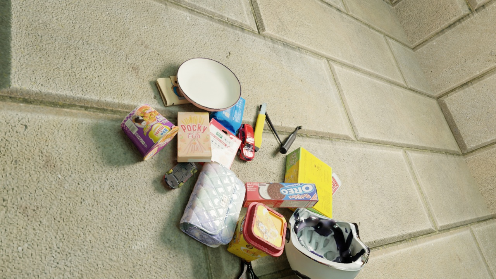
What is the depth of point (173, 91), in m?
0.991
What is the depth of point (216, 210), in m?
0.850
